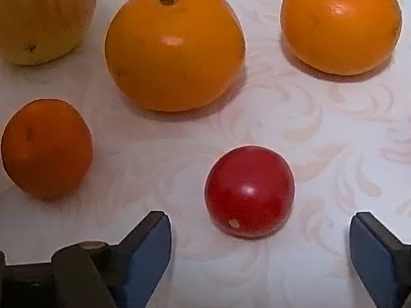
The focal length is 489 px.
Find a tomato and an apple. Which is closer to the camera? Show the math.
Tomato: pixel (248, 192), depth: about 16.0 cm
Apple: pixel (29, 1), depth: about 20.4 cm
Comparison: 16.0 < 20.4
Closer to the camera: tomato
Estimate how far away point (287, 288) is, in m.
0.159
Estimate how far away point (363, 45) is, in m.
0.212
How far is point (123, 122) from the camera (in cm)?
21.3
